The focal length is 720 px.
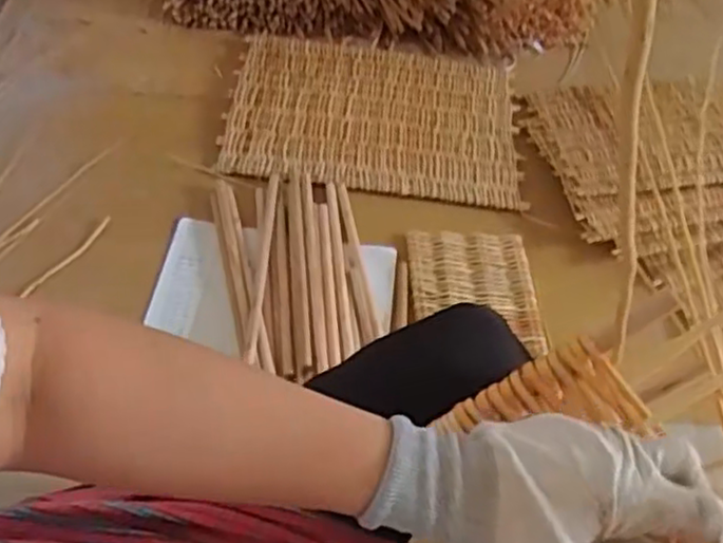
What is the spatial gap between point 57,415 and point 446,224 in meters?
0.915

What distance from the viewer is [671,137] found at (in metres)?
1.232

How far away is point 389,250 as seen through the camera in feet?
3.698

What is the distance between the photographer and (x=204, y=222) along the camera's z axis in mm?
1128

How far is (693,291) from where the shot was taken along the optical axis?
1132mm

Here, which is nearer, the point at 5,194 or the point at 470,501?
the point at 470,501

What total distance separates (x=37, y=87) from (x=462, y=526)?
3.806 ft

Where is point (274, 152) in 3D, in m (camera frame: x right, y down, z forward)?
(-0.146, -0.202, 1.211)

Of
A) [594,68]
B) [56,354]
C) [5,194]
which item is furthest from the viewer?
[594,68]

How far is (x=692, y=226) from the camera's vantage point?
3.663ft

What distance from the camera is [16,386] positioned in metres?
0.346

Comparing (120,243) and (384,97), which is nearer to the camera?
(120,243)

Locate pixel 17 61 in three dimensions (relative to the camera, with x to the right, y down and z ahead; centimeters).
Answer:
(-61.4, -37.6, 128.2)

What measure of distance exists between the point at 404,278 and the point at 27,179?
675 mm

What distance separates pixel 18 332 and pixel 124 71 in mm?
1057

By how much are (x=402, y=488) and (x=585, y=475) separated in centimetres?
9.1

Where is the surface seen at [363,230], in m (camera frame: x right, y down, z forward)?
(0.004, -0.070, 1.207)

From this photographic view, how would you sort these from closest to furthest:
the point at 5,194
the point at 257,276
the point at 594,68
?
the point at 257,276, the point at 5,194, the point at 594,68

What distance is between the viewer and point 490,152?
1258 mm

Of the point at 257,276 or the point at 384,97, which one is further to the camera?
the point at 384,97

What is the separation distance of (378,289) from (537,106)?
512 millimetres

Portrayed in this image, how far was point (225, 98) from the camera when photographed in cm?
125.4

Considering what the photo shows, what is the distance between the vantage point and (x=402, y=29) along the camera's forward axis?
1379mm
